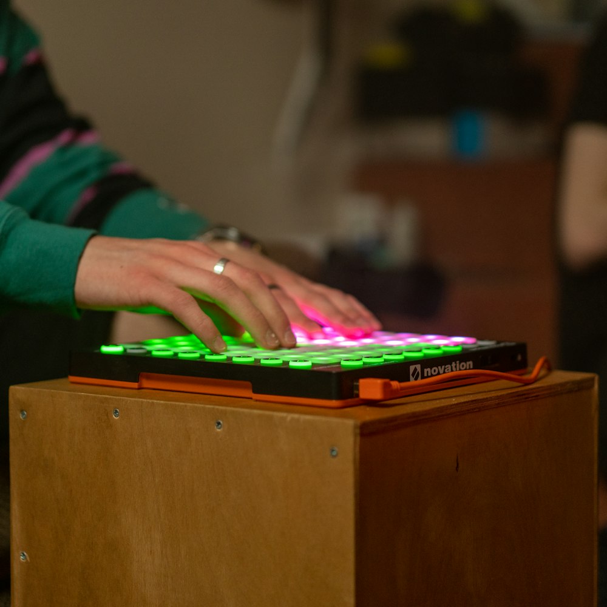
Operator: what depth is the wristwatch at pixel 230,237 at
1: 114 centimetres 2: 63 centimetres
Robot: 1
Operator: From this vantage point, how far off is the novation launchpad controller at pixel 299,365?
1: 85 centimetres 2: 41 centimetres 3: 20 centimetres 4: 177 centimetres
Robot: 1
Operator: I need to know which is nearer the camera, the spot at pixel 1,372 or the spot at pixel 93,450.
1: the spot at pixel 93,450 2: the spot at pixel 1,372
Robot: 1
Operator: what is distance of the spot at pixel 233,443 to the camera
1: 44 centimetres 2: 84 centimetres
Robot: 2
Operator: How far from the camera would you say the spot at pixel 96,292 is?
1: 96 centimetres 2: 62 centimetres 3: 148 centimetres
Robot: 1
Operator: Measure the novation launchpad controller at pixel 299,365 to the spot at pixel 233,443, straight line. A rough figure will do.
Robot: 6 centimetres
